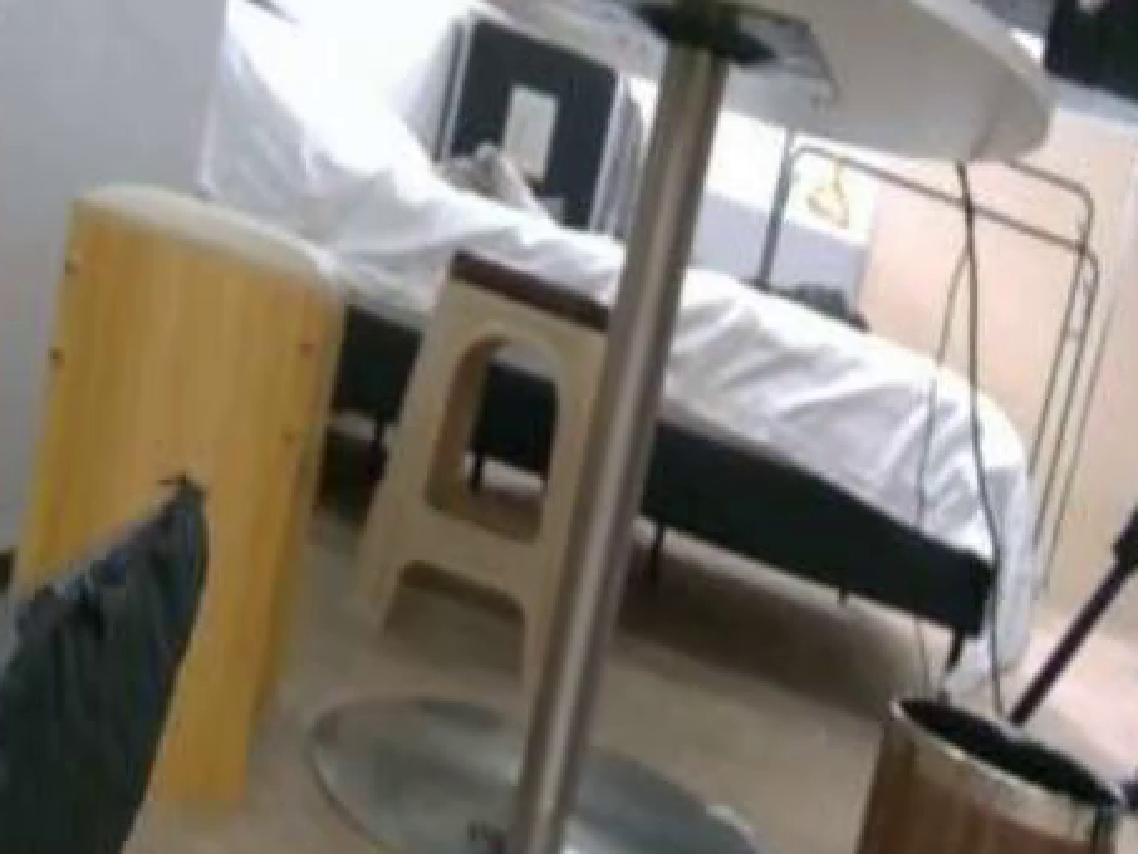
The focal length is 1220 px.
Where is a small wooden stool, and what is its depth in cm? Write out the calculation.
Position in the image: (194, 360)
Opposite edges: (35, 472), (311, 516)
Apparent span = sqrt((311 - 35)^2 + (516 - 472)^2) = 279 px
True span ≈ 22.8 cm
Distance = focal length * true span / apparent span = 1220 * 22.8 / 279 = 99.7 cm
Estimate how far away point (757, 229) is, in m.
4.48
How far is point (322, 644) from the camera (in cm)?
156.7
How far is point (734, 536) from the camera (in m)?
2.14
